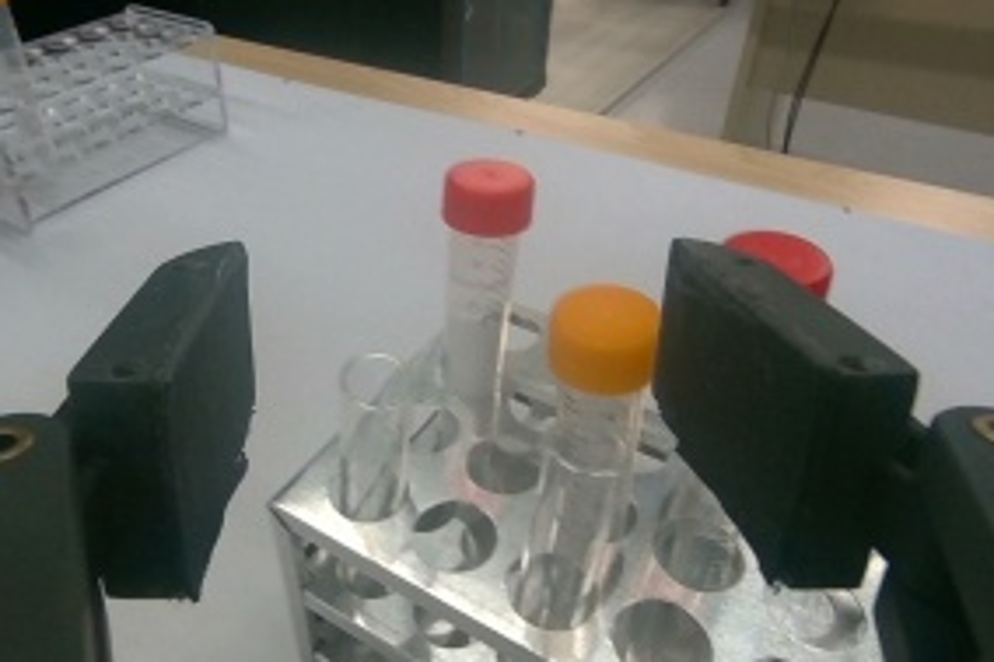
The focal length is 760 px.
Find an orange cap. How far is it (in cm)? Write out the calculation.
Location: (607, 313)
Opposite edges: (605, 285), (605, 394)
Span in the image = 394 - 285 = 109 px
True span ~ 2.1 cm
Distance = focal length * true span / span in the image = 760 * 2.1 / 109 = 14.6 cm
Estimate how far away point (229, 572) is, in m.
0.24
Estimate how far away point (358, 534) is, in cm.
16.8
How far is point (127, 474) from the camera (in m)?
0.07
